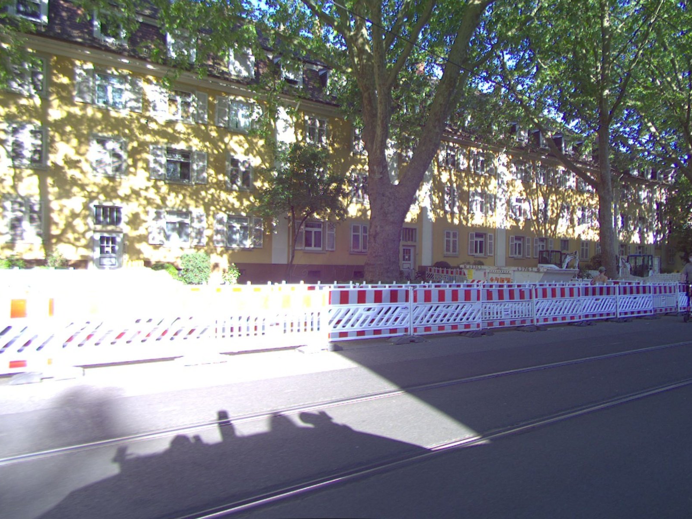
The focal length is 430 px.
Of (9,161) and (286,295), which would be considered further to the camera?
(9,161)

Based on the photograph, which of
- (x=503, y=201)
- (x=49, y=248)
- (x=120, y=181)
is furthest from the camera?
(x=503, y=201)

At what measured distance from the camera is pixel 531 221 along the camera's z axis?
1391 inches

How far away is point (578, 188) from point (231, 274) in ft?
109

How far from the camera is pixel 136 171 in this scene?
63.8ft

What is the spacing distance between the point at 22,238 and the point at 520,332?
62.3 feet

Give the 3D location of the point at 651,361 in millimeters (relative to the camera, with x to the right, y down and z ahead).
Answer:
(4745, 1526, 6776)

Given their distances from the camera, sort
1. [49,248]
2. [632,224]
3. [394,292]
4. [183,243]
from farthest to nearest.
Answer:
[632,224] > [183,243] > [49,248] > [394,292]

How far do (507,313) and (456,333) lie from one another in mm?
4467

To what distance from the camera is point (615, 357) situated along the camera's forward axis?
23.2 feet

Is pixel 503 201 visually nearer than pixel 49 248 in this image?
No

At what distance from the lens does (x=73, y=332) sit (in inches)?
268

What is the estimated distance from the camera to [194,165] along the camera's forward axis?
20.8 meters

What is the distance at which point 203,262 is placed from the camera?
1856 cm

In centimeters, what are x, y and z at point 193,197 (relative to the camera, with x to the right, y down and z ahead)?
(-755, -293, 2087)

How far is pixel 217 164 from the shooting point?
70.5 ft

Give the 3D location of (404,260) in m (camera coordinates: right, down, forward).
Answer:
(3.86, 0.04, 28.34)

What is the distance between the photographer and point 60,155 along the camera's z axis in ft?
58.4

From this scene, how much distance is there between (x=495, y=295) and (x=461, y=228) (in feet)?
69.6

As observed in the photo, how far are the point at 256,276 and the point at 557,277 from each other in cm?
1439

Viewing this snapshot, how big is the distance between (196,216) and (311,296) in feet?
49.2

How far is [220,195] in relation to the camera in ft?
70.6

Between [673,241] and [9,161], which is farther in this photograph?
[673,241]
